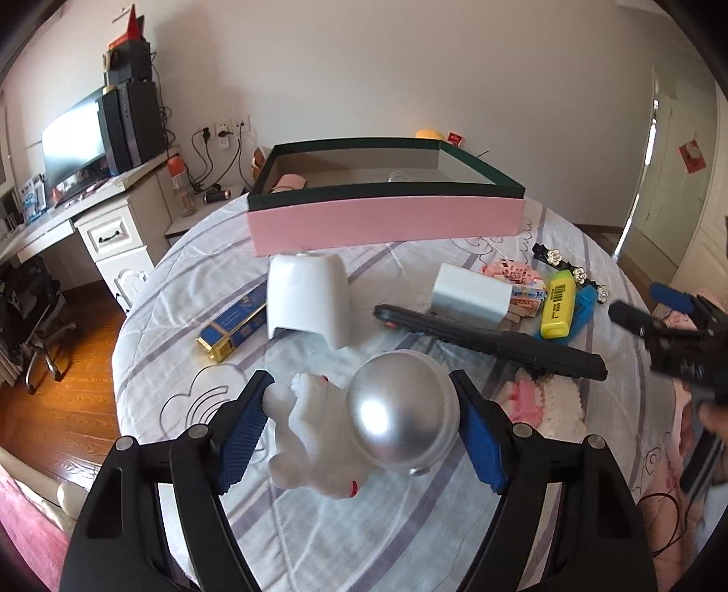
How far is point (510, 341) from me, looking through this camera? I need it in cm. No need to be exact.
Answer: 13 cm
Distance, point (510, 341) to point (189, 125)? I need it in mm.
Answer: 1468 mm
